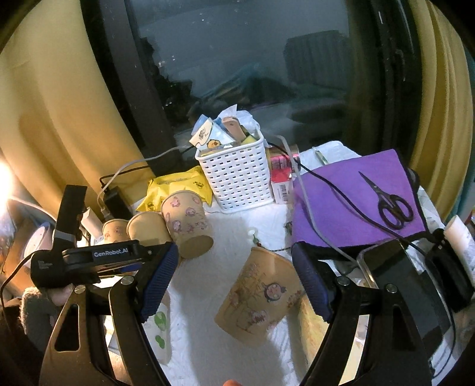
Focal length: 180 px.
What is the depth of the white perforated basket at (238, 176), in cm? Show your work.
True span ≈ 9.2 cm
Edges: (210, 184), (268, 165)
Span in the image = √((268 - 210)² + (184 - 165)²) = 61 px
Distance = focal length · true span / span in the image = 180 · 9.2 / 61 = 27.1 cm
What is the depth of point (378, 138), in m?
0.612
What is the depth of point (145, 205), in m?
0.312
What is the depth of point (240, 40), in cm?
33.1
